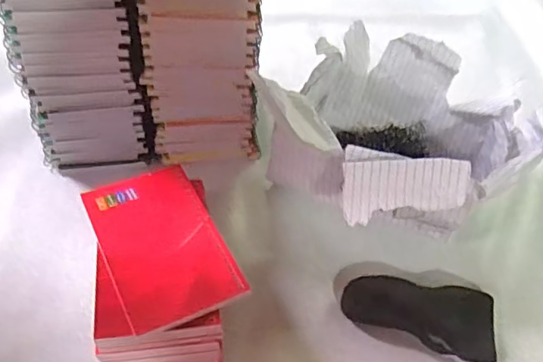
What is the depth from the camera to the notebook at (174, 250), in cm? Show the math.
Edges: (139, 175), (189, 320)
Actual size parallel to the image plane ≈ 11.0 cm
Size in pixels = √((189 - 139)² + (320 - 175)²) = 153 px
Focal length ≈ 540 px
Distance from the camera = focal length × actual size / size in pixels = 540 × 11.0 / 153 = 38.8 cm
